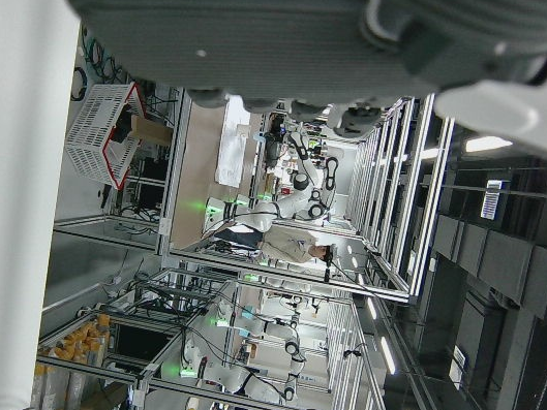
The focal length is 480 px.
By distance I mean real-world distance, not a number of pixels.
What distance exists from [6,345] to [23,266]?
0.168 m

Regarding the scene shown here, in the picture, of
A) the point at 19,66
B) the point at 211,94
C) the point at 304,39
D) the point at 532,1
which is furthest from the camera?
the point at 19,66

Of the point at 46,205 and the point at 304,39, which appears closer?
the point at 304,39

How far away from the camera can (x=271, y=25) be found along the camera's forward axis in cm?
9.1

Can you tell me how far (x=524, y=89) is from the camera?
0.095 meters

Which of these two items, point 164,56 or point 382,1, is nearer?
point 382,1

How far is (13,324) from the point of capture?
99.2 centimetres

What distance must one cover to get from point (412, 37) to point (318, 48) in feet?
0.060

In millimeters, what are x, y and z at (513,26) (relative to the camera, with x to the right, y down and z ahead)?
(38, -28, 76)

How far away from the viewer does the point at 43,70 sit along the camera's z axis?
38.02 inches

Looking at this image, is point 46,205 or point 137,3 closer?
point 137,3

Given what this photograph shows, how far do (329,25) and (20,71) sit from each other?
998 millimetres

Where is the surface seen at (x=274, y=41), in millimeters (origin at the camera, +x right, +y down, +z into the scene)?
(0, -33, 96)

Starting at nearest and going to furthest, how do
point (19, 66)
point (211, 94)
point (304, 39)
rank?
point (304, 39) < point (211, 94) < point (19, 66)

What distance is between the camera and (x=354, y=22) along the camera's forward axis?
0.293 feet

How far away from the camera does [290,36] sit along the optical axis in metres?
0.094

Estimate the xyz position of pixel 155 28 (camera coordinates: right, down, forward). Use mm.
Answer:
(-24, -36, 98)

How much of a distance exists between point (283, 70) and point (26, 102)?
0.988 m

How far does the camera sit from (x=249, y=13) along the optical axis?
3.53 inches

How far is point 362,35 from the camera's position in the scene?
0.092 meters

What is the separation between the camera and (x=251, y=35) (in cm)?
9.5

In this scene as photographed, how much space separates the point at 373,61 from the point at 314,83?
15mm

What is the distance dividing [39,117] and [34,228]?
234 mm
